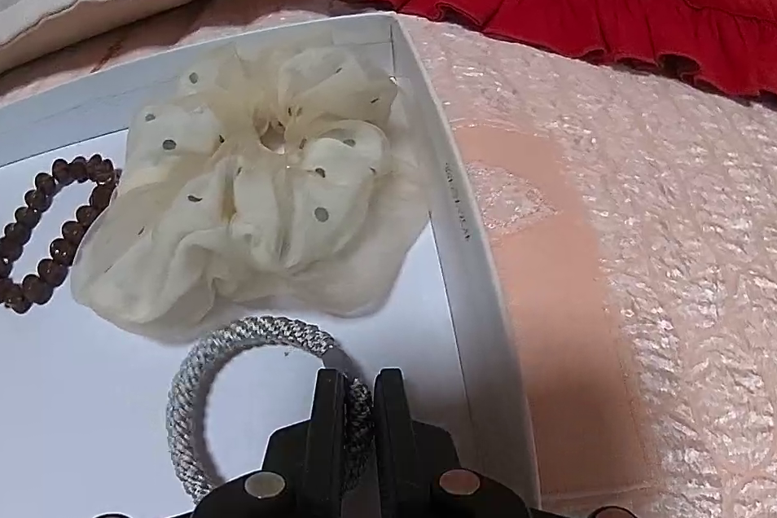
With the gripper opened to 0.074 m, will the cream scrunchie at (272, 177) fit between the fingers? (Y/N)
N
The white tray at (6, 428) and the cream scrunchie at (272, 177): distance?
Estimated: 0.128 m.
